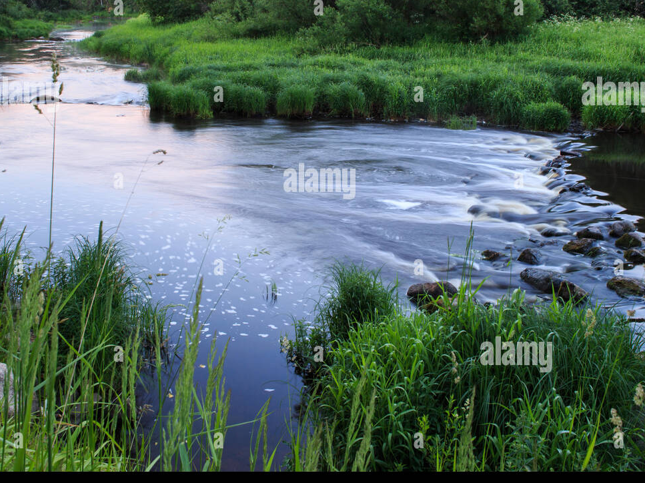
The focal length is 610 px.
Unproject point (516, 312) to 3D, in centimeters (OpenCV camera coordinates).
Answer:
(164, 60, 518)

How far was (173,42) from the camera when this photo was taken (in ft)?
109

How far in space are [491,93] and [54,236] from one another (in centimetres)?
1476

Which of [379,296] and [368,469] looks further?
[379,296]

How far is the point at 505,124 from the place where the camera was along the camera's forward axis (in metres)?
19.2

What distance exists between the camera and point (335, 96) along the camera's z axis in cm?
1947

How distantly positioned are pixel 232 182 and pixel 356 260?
5.26m

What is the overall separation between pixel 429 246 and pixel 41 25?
59.5 metres

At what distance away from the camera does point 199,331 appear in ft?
6.62

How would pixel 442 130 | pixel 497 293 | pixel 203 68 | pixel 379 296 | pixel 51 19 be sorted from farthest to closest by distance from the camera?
1. pixel 51 19
2. pixel 203 68
3. pixel 442 130
4. pixel 497 293
5. pixel 379 296

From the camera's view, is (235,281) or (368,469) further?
(235,281)

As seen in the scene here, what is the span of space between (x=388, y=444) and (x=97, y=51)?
39.5 m

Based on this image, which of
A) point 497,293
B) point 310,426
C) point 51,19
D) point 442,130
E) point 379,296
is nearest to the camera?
point 310,426

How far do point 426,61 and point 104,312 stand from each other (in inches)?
792

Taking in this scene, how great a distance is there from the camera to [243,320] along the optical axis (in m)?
6.69

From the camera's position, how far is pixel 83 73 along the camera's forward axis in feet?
92.3

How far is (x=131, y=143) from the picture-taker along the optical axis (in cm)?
1627

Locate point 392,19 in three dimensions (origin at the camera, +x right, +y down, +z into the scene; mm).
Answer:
(3243, -10288, 27647)

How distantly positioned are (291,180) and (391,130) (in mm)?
6156

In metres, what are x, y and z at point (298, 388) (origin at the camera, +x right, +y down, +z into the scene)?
(-0.22, 1.31, 5.50)

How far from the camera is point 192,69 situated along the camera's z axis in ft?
72.5

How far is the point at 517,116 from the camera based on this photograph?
19.0 metres

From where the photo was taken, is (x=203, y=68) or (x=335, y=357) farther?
(x=203, y=68)
